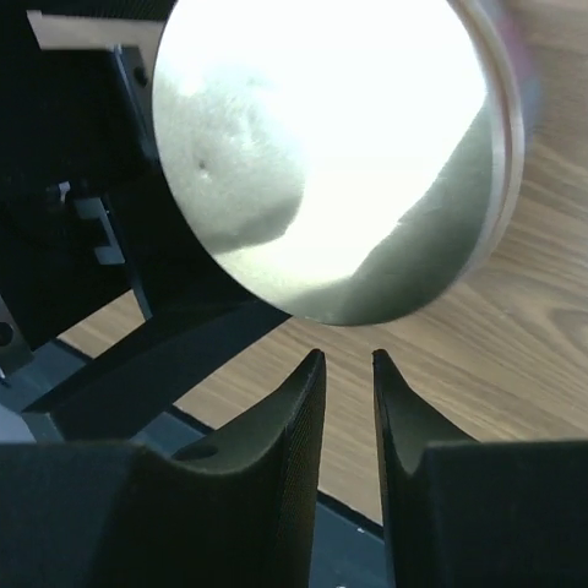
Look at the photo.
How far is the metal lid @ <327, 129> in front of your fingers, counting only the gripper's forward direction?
Along the gripper's pointing direction, the metal lid @ <327, 129> lies ahead of the fingertips by 0.6 cm.

